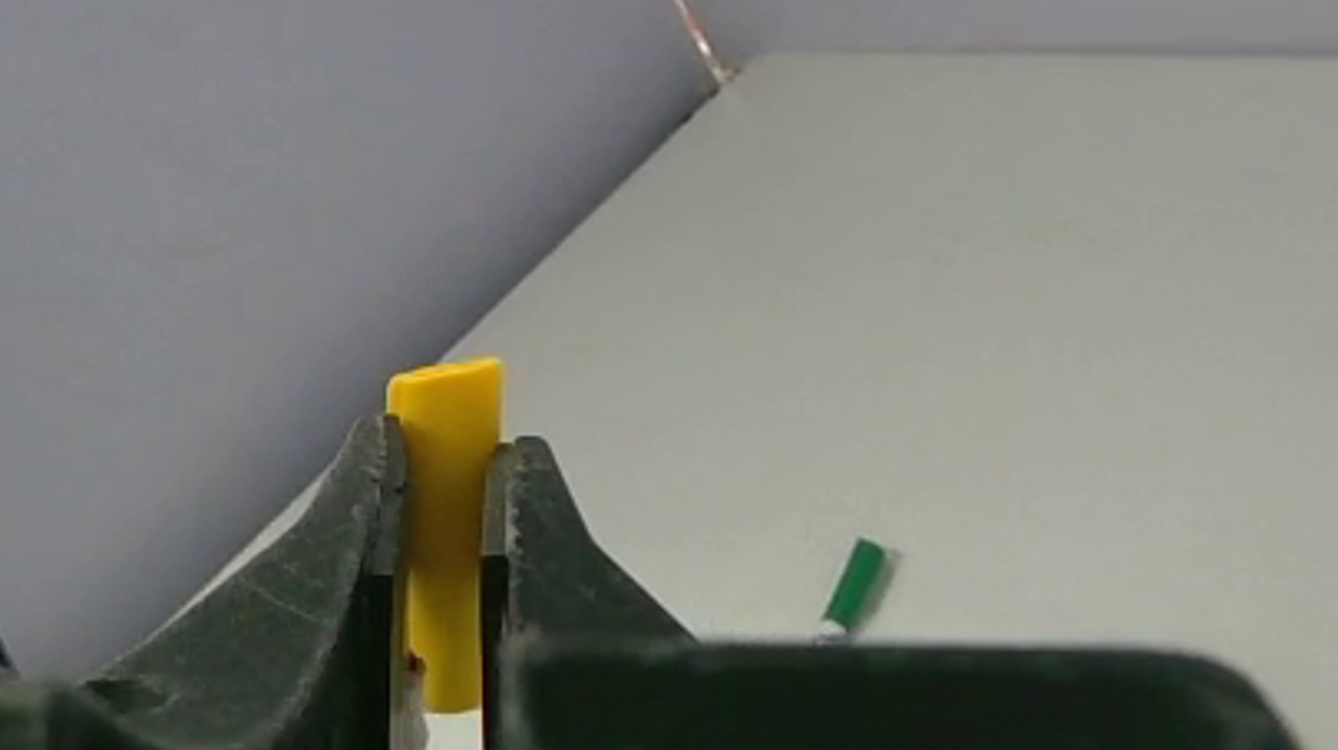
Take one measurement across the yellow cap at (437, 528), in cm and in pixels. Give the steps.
True size ≈ 3.9 cm
Opposite edges: (429, 708), (446, 365)
Size in pixels = √((446 − 429)² + (708 − 365)²) = 343 px
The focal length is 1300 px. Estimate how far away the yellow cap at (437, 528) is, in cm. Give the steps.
Distance from the camera = focal length × true size ÷ size in pixels = 1300 × 3.9 ÷ 343 = 14.8 cm
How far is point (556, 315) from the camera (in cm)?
79.8
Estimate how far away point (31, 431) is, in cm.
75.2
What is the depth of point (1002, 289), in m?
0.605
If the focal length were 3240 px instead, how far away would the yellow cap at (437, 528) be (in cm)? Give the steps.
Distance from the camera = focal length × true size ÷ size in pixels = 3240 × 3.9 ÷ 343 = 36.8 cm
